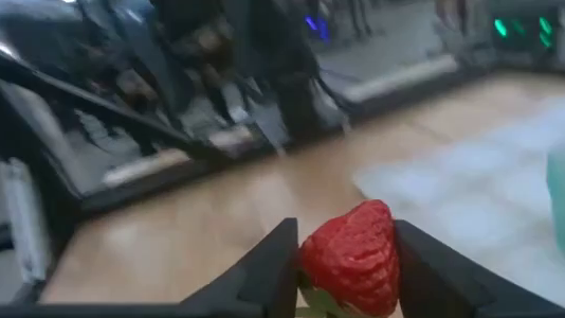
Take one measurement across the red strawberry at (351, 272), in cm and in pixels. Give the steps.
Actual span ≈ 3.0 cm
Opposite edges: (342, 216), (358, 311)
Apparent span = √((358 − 342)² + (311 − 216)²) = 96 px
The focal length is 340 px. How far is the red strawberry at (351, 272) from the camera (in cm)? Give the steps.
Depth = focal length × actual span ÷ apparent span = 340 × 3.0 ÷ 96 = 10.6 cm
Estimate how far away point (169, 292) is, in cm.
30.4
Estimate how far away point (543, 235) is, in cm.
24.6
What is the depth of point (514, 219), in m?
0.267
